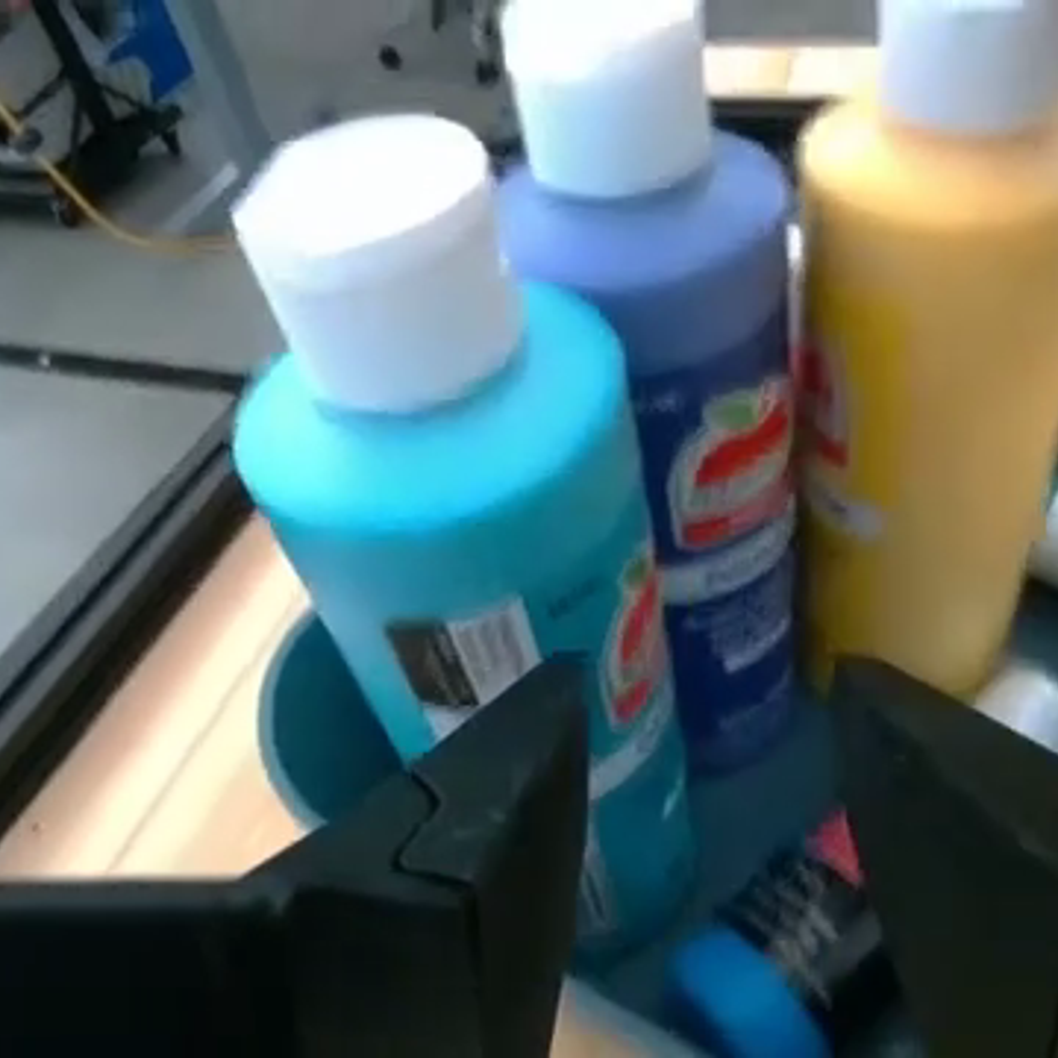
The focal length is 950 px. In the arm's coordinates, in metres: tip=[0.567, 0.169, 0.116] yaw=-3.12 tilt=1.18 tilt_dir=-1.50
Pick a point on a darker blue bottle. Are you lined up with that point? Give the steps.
Darker blue bottle: at (697, 415)
Spot straight below the gripper: (748, 983)
Offset right in the picture ≈ 0.000 m
Offset up in the picture ≈ 0.057 m
Picture right, in the arm's axes = (cos(yaw), sin(yaw)) = (cos(-3.12), sin(-3.12)) = (-1.000, -0.022)
Picture up, in the arm's axes = (-sin(yaw), cos(yaw)) = (0.022, -1.000)
Move = offset right × picture right + offset up × picture up = 0.000 × (-1.000, -0.022) + 0.057 × (0.022, -1.000) = (0.001, -0.057) m
New position = tip + move = (0.567, 0.169) + (0.001, -0.057) = (0.568, 0.112) m
Distance to move = √(0.001² + (-0.057)²) = 0.057 m
Lined up (within 0.02 m)? 0.057 ≥ 0.02, so no
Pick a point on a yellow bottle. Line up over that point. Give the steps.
Yellow bottle: at (947, 386)
Spot straight below the gripper: (748, 983)
Offset right in the picture ≈ 0.041 m
Offset up in the picture ≈ 0.063 m
Picture right, in the arm's axes = (cos(yaw), sin(yaw)) = (cos(-3.12), sin(-3.12)) = (-1.000, -0.022)
Picture up, in the arm's axes = (-sin(yaw), cos(yaw)) = (0.022, -1.000)
Move = offset right × picture right + offset up × picture up = 0.041 × (-1.000, -0.022) + 0.063 × (0.022, -1.000) = (-0.040, -0.064) m
New position = tip + move = (0.567, 0.169) + (-0.040, -0.064) = (0.527, 0.105) m
Distance to move = √((-0.040)² + (-0.064)²) = 0.075 m
Lined up before moving (within 0.02 m)? 0.075 ≥ 0.02, so no
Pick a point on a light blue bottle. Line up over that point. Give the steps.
Light blue bottle: at (462, 486)
Spot straight below the gripper: (748, 983)
Offset right in the picture ≈ -0.026 m
Offset up in the picture ≈ 0.014 m
Picture right, in the arm's axes = (cos(yaw), sin(yaw)) = (cos(-3.12), sin(-3.12)) = (-1.000, -0.022)
Picture up, in the arm's axes = (-sin(yaw), cos(yaw)) = (0.022, -1.000)
Move = offset right × picture right + offset up × picture up = -0.026 × (-1.000, -0.022) + 0.014 × (0.022, -1.000) = (0.026, -0.013) m
New position = tip + move = (0.567, 0.169) + (0.026, -0.013) = (0.593, 0.156) m
Distance to move = √(0.026² + (-0.013)²) = 0.029 m
Lined up before moving (within 0.02 m)? 0.029 ≥ 0.02, so no
